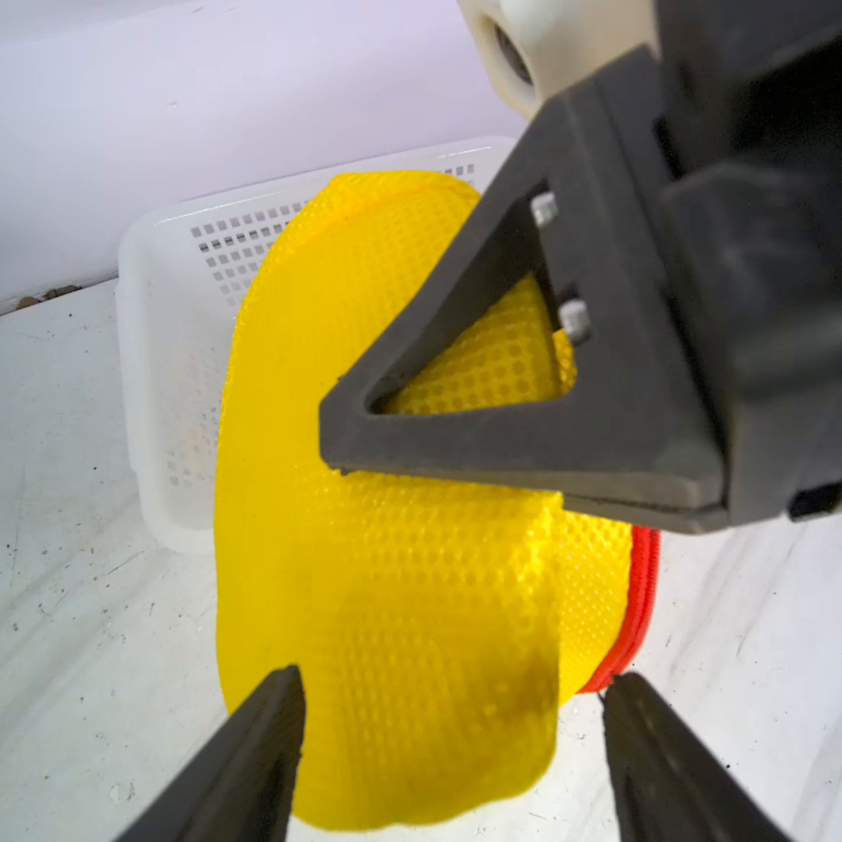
fingertip-to-laundry bag at pixel (x=416, y=582) distance: 2.3 cm
fingertip-to-white perforated basket at pixel (x=156, y=298) distance: 39.6 cm
